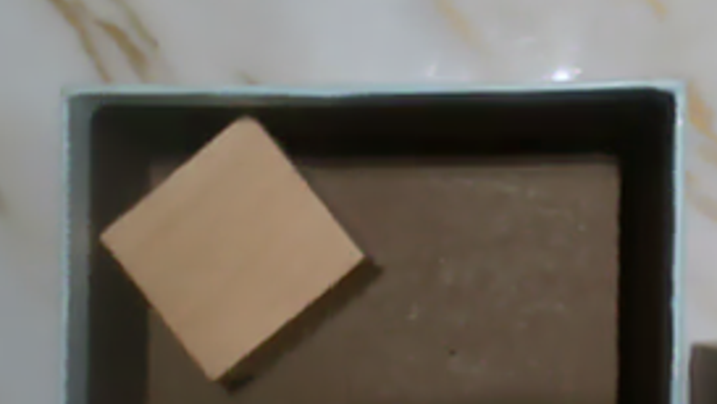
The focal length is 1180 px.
Does the light-tan wooden block at column 235, row 250 measure wider than 3.8 cm across?
A: No
B: Yes
Answer: B
The light-tan wooden block at column 235, row 250 is how far from the camera?
A: 62.9 cm
B: 29.8 cm
Answer: B
